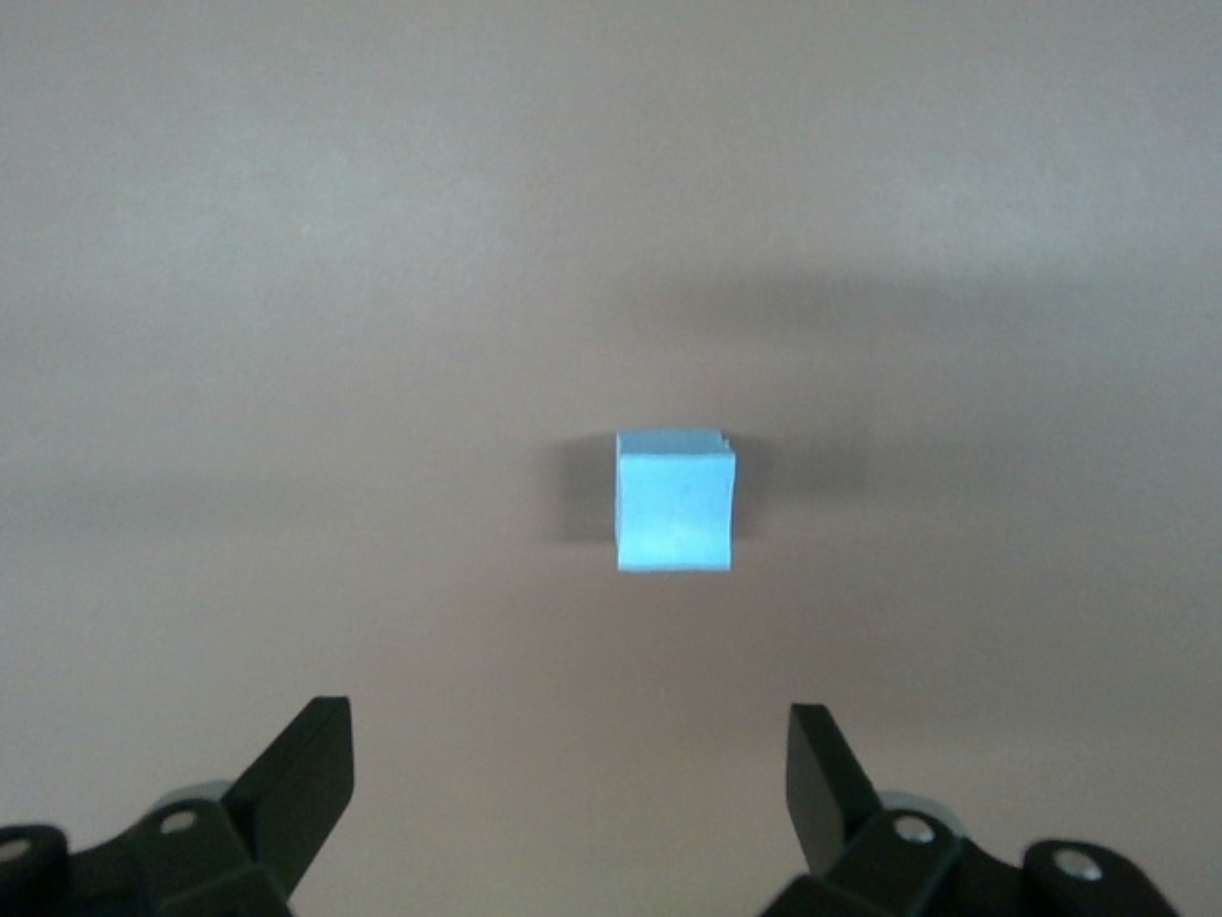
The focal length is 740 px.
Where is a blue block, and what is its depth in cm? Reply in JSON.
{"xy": [673, 472], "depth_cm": 37.4}
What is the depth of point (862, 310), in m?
0.41
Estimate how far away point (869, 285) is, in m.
0.41
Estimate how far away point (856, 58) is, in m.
0.38
